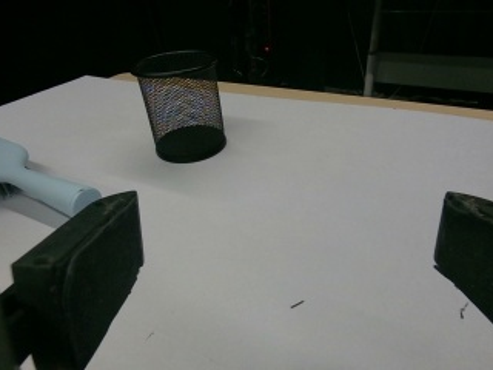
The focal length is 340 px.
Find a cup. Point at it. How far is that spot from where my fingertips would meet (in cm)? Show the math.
Where the fingertips would meet: at (284, 203), depth ≈ 11.2 cm
Cup: at (176, 73), depth ≈ 30.9 cm
Ahead = object depth - fingertip depth = 30.9 - 11.2 = 19.7 cm
Right of the fingertips ≈ -8.4 cm
Down from the fingertips ≈ -10.9 cm
Total distance = sqrt(ahead^2 + right^2 + down^2) = sqrt(19.7^2 + (-8.4)^2 + (-10.9)^2) = 24.0 cm
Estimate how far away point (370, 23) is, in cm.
163.9
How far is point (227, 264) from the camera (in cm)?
24.2
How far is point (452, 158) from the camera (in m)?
0.336
